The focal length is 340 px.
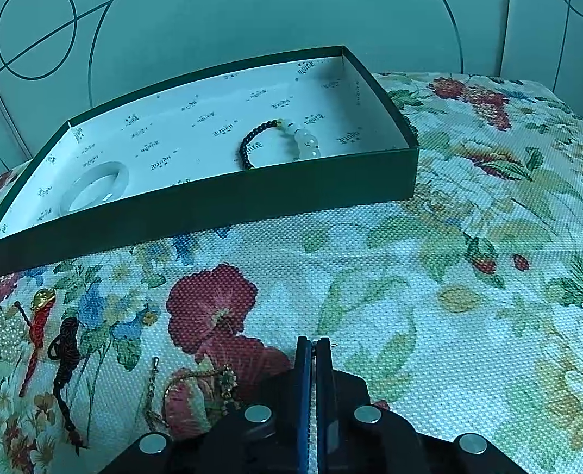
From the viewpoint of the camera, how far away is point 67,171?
0.299 metres

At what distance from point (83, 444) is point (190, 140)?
242 mm

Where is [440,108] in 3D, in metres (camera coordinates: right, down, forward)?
(0.131, -0.118, 0.265)

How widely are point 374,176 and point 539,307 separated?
0.109m

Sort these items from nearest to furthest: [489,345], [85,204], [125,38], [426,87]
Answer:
[489,345], [85,204], [426,87], [125,38]

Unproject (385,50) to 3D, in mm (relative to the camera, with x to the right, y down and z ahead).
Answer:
(110, -232, 355)

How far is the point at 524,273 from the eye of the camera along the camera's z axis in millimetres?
140

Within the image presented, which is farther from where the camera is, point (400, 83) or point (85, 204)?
point (400, 83)

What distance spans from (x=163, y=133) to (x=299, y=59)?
0.154 metres

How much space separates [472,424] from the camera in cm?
9.9

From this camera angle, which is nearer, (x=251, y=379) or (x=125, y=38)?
(x=251, y=379)

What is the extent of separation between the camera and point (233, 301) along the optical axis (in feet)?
0.513

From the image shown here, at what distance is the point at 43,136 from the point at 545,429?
0.624m

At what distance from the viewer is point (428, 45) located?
1.136 feet

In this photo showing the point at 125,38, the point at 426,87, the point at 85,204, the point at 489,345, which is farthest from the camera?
the point at 125,38

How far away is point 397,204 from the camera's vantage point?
186 millimetres

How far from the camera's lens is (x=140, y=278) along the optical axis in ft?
0.577

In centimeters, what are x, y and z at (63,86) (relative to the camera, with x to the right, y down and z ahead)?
(-31.8, -21.4, 35.1)

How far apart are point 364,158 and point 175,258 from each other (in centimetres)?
11.6

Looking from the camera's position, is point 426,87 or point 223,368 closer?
point 223,368

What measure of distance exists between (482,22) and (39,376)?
0.551m

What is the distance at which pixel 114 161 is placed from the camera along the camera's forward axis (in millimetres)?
258

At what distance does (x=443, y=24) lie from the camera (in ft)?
1.059
